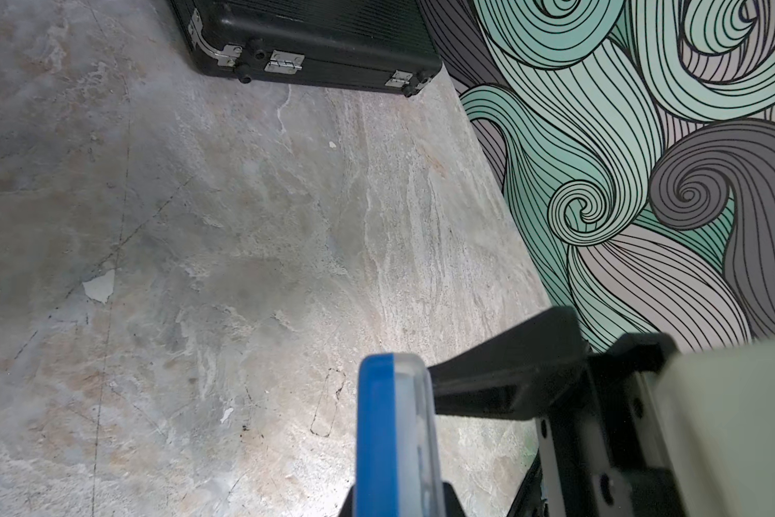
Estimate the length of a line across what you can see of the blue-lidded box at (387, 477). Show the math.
Physical size ≈ 1.8 cm
Endpoints: (356, 478), (440, 477)
Apparent size = √((440 − 356)² + (478 − 477)²) = 84 px
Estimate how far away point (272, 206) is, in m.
0.32
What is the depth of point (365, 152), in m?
0.42
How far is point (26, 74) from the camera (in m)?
0.23
